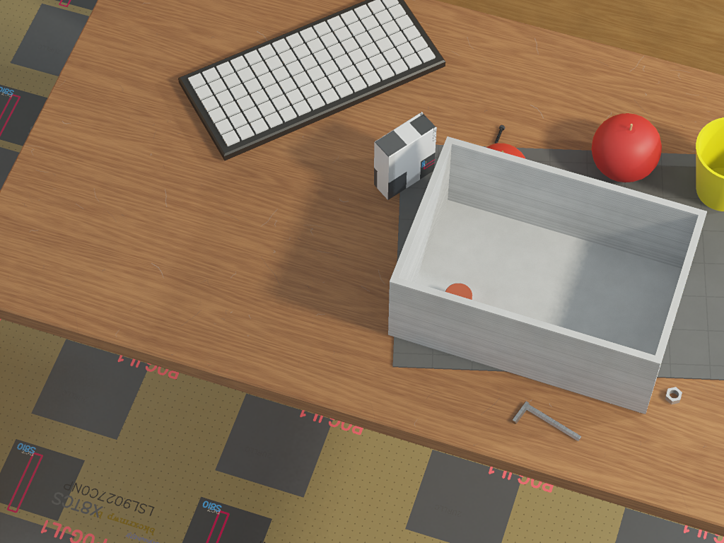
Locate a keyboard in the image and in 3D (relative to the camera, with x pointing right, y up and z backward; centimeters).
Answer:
(310,74), at (-6.3, 24.0, -228.5)

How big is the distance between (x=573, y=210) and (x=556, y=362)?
0.20m

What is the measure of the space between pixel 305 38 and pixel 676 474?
0.71 metres

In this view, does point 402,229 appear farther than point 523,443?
Yes

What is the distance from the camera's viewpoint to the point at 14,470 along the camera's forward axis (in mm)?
2796

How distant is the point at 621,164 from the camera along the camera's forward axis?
2.17m

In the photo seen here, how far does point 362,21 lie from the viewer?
7.632 ft

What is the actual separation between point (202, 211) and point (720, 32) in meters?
0.80

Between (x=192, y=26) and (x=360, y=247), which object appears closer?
(x=360, y=247)

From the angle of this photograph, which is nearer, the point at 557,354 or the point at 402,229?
the point at 557,354

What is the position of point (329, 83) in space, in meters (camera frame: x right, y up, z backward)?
(-0.039, 0.228, -2.278)

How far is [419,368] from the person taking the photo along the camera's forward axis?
6.888 ft

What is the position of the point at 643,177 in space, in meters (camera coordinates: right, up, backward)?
(0.328, 0.110, -2.191)

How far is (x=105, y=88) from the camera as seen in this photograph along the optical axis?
90.34 inches

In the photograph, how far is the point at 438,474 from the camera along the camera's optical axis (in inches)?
109.93

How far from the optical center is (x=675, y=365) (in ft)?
6.89

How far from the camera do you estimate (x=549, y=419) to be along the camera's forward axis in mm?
2061

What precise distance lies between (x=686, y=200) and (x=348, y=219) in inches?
15.67

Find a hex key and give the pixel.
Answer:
(544, 418)
